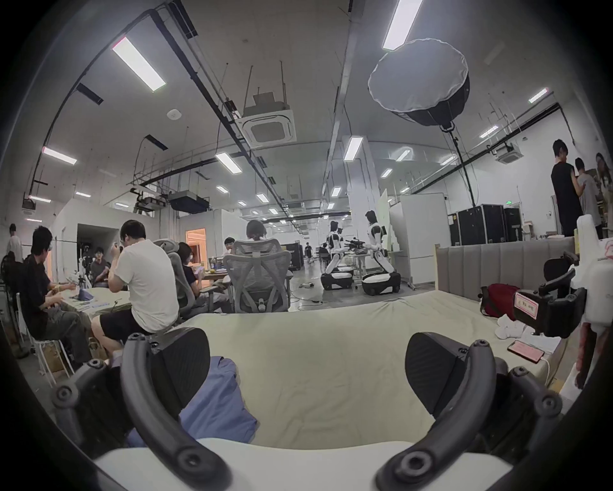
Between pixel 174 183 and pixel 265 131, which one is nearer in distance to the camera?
pixel 265 131

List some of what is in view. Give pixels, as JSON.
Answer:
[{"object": "shirt", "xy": [215, 406]}]

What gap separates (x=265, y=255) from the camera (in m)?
1.25

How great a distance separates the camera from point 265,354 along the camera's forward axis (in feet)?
2.24

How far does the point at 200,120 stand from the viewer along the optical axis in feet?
13.13

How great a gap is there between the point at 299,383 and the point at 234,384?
8.45 inches

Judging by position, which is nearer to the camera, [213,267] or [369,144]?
[213,267]

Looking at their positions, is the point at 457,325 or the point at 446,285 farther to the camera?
the point at 446,285

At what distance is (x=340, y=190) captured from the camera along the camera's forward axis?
24.915ft

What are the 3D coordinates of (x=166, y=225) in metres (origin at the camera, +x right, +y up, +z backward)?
(-5.850, 0.858, -6.109)

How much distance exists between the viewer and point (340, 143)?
6.25m

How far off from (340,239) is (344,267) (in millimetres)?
773

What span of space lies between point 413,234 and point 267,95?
489.8 cm

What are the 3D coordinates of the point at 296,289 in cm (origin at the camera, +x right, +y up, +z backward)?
(-25.0, -107.4, -438.1)

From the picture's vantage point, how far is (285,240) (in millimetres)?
8294

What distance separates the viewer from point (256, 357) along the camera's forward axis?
658 mm

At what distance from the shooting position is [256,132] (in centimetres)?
292.4

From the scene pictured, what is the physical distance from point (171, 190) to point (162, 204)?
71.8 centimetres
